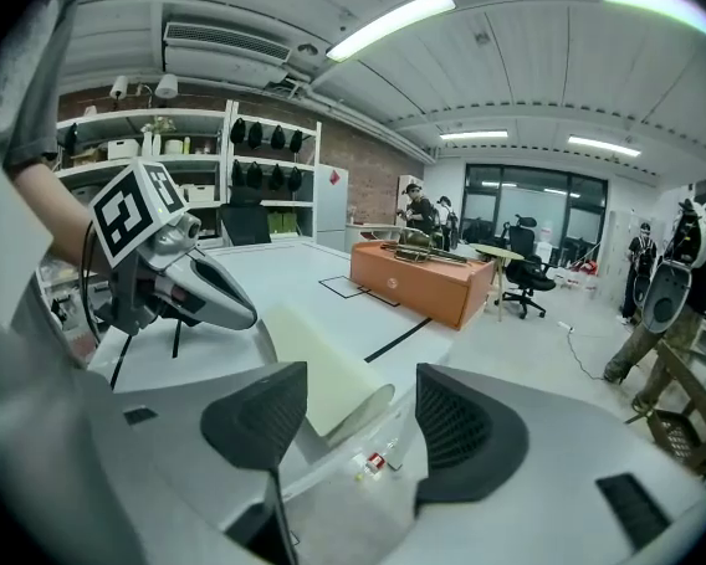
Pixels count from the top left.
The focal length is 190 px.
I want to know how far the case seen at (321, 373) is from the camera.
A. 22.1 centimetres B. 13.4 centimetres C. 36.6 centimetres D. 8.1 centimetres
B. 13.4 centimetres
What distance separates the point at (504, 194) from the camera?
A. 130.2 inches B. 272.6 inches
A. 130.2 inches
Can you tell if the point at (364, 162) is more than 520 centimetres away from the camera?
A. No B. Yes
A. No
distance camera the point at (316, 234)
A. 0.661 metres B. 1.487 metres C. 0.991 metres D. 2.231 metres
D. 2.231 metres
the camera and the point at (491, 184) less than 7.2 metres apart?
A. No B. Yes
B. Yes
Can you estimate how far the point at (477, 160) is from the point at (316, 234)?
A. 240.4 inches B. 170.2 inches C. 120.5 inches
B. 170.2 inches
